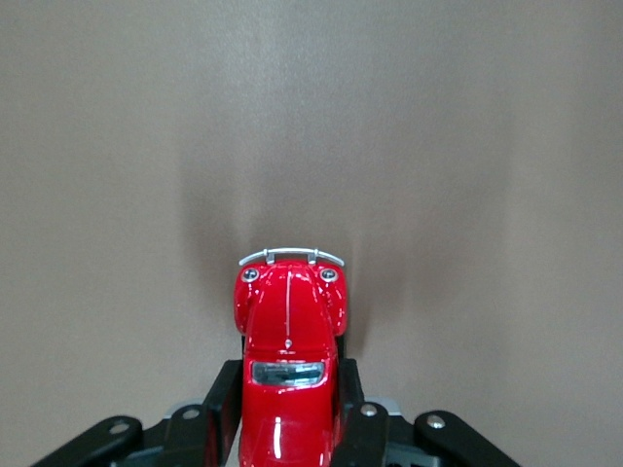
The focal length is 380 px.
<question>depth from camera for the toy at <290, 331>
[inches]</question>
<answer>I'd estimate 5.3 inches.</answer>
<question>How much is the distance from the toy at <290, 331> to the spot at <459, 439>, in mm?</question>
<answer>The distance is about 63 millimetres.</answer>
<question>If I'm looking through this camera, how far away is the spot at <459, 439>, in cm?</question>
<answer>Around 10.0 centimetres.</answer>
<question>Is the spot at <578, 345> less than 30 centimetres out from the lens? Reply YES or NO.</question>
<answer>YES</answer>
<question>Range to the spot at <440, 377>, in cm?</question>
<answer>It's about 16.7 centimetres away.</answer>
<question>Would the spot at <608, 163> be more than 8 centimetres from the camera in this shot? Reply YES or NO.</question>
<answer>YES</answer>
